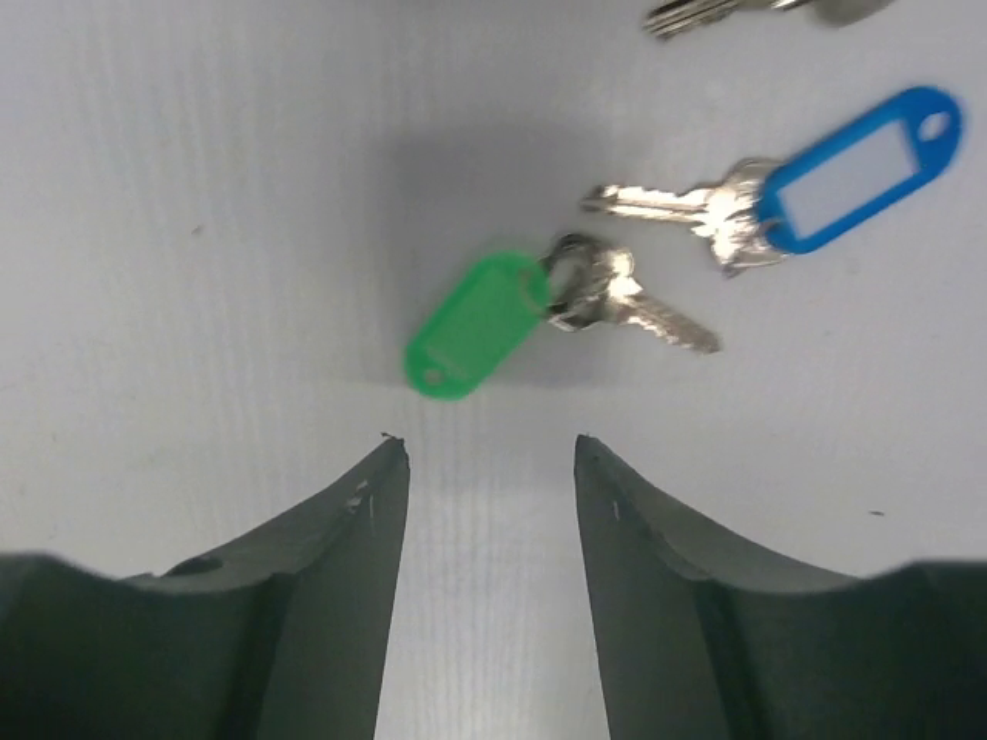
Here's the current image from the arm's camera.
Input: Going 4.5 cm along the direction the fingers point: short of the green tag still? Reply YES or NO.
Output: NO
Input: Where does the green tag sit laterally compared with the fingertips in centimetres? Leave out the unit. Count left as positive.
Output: -0.2
